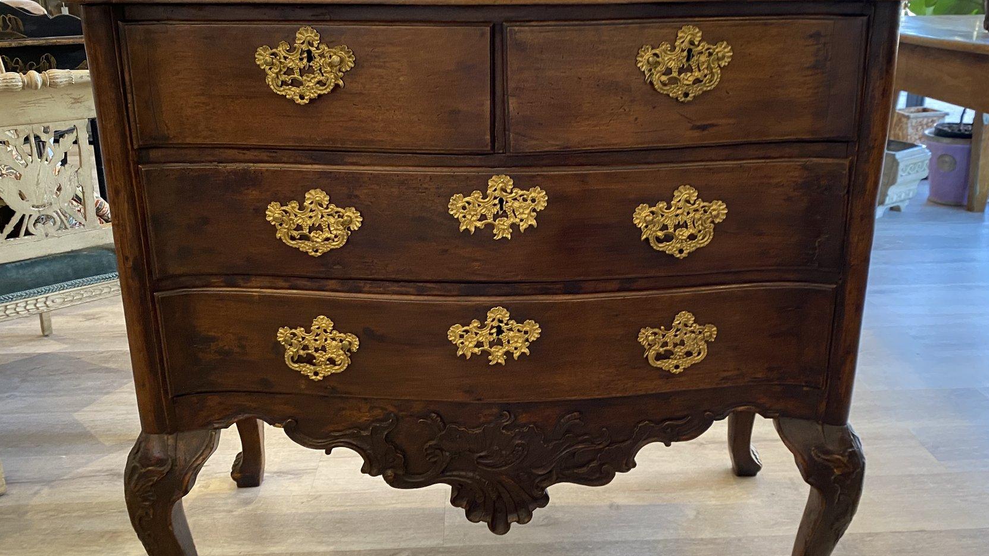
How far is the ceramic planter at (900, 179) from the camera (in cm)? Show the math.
Opposite edges: (909, 142), (898, 211)
Actual size ≈ 28.5 cm
Apparent size = √((909 - 898)² + (211 - 142)²) = 70 px
Focal length ≈ 850 px
Distance = focal length · actual size / apparent size = 850 · 28.5 / 70 = 346.1 cm
